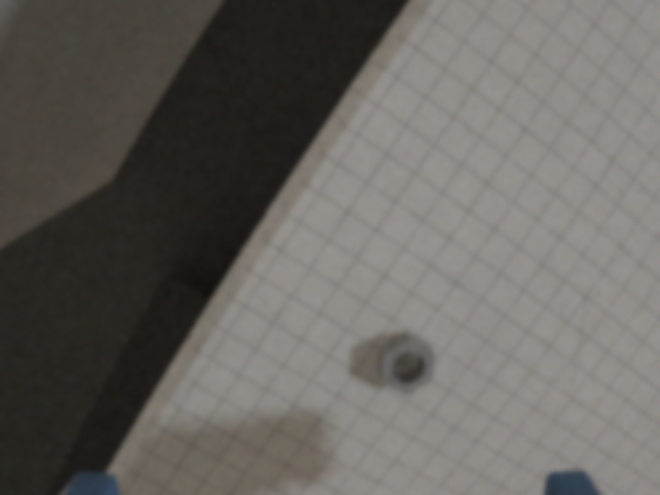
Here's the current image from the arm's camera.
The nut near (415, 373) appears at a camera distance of 16.8 cm.
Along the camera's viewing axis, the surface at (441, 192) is 16.1 cm out.
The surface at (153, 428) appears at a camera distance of 16.9 cm.
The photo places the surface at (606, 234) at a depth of 16.7 cm.
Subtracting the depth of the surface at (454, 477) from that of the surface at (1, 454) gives 98.2 cm.
